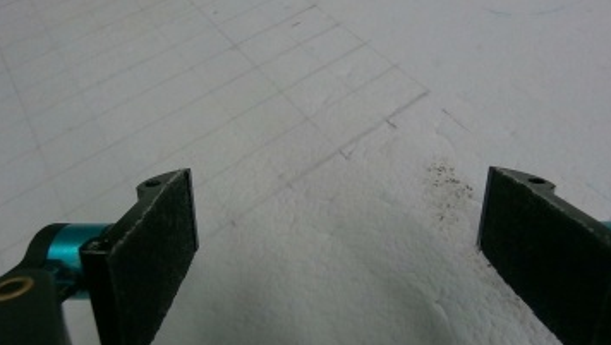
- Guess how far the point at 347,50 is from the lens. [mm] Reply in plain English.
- It's about 171 millimetres away.
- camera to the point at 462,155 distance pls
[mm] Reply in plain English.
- 137 millimetres from the camera.
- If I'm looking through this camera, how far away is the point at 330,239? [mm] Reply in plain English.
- Estimated at 122 millimetres.
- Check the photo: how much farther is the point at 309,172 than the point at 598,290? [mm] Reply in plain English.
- Around 71 millimetres deeper.
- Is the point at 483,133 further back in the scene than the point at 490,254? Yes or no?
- Yes.
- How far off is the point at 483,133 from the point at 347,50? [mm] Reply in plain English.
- About 69 millimetres apart.
